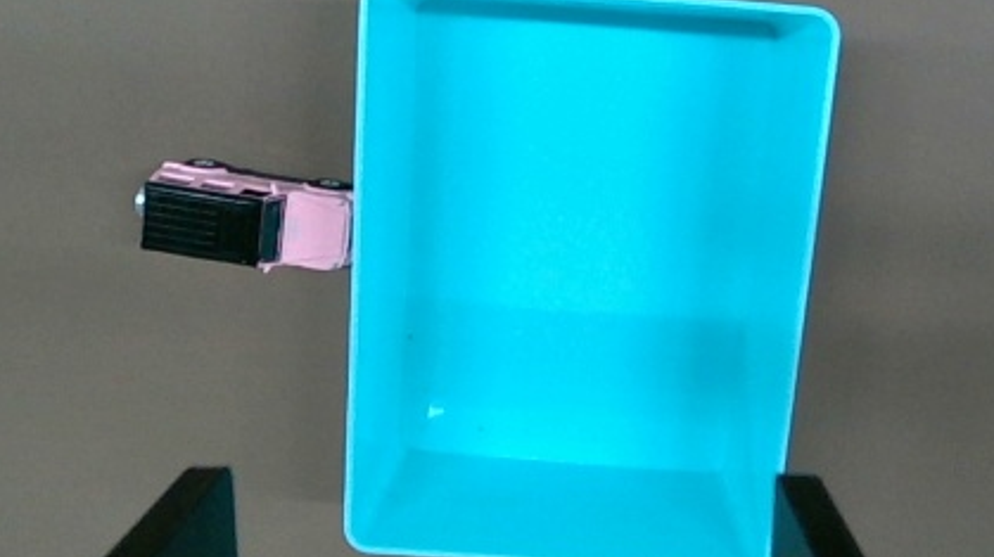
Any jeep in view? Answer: yes
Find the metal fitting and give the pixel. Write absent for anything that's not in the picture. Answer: absent
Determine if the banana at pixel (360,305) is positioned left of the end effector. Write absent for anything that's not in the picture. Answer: absent
